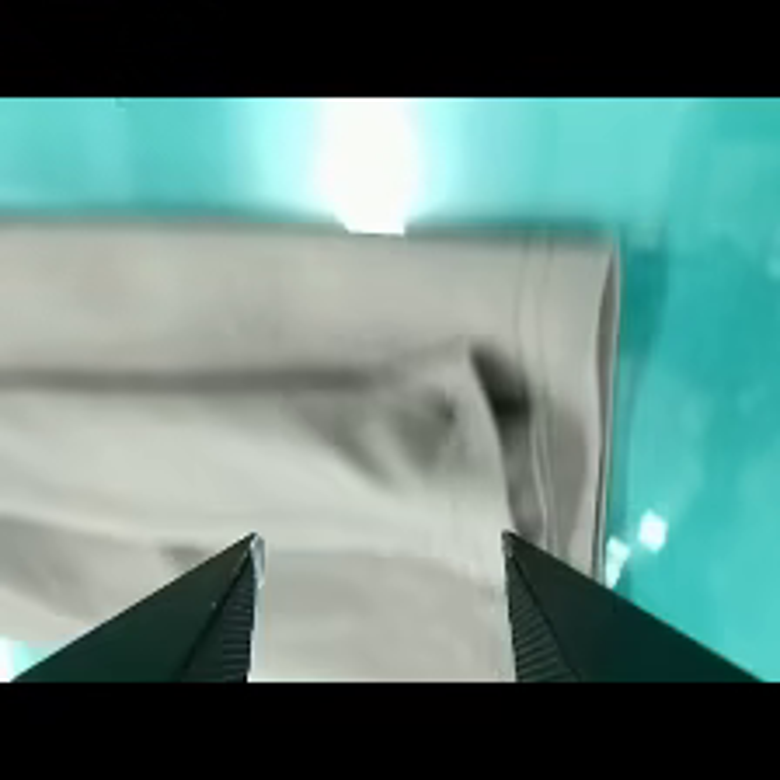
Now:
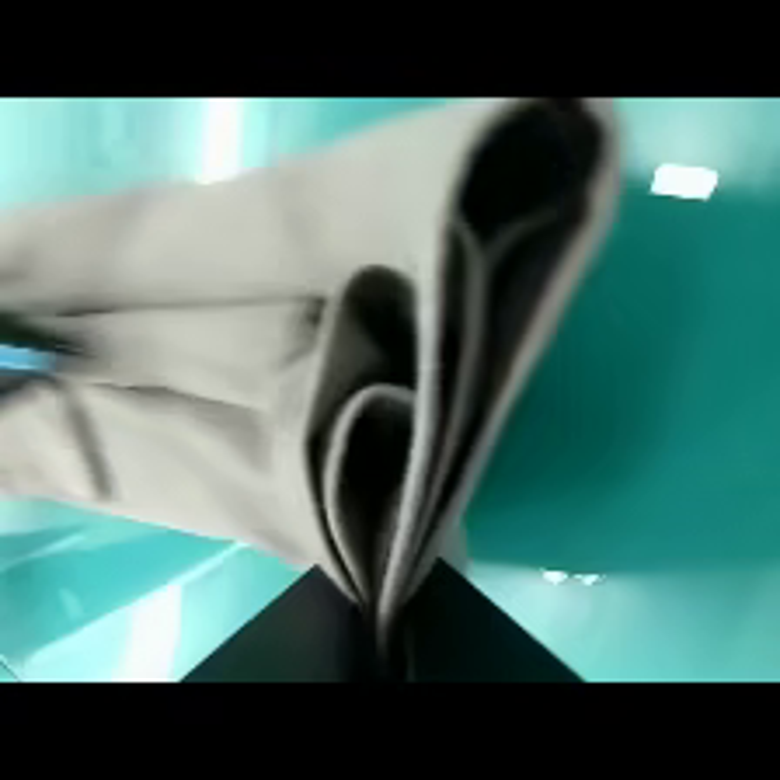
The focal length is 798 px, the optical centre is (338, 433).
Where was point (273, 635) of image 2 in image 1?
on the gripper
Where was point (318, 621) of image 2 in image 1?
on the gripper
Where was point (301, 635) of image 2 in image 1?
on the gripper
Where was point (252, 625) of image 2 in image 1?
on the gripper
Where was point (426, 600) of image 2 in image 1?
on the gripper
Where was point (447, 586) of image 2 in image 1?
on the gripper
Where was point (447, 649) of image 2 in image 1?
on the gripper
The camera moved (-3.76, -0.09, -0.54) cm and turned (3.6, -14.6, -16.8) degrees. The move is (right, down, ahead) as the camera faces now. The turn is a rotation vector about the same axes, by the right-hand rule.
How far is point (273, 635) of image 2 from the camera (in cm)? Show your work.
In image 1: it moves with the camera, so can't triangulate
Estimated depth ≈ 11.8 cm
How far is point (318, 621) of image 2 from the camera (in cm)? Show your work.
In image 1: it moves with the camera, so can't triangulate
Estimated depth ≈ 12.2 cm
